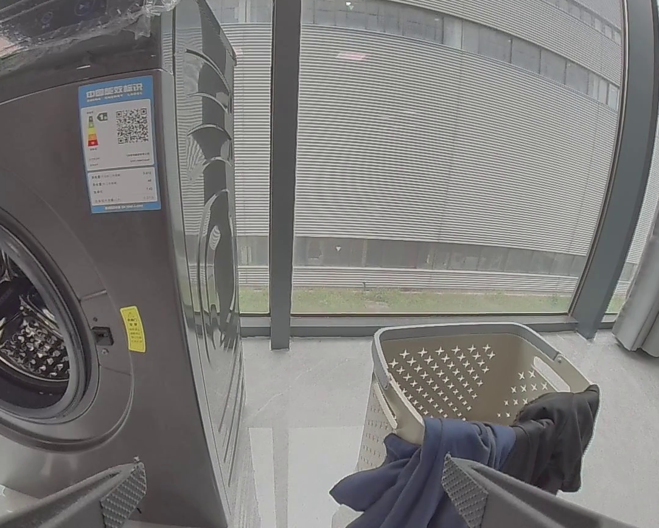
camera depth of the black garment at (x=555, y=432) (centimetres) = 39.6
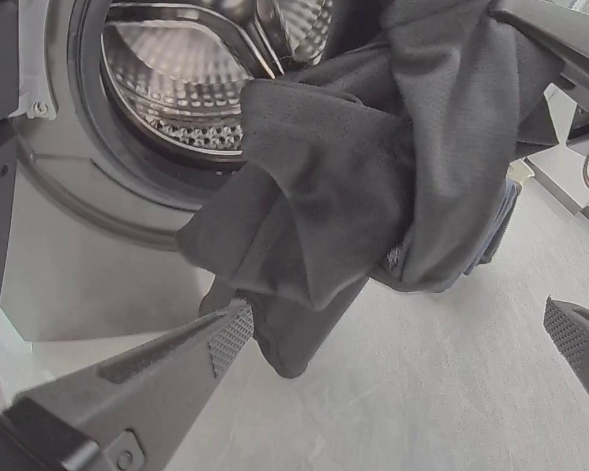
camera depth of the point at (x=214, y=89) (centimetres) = 53.8
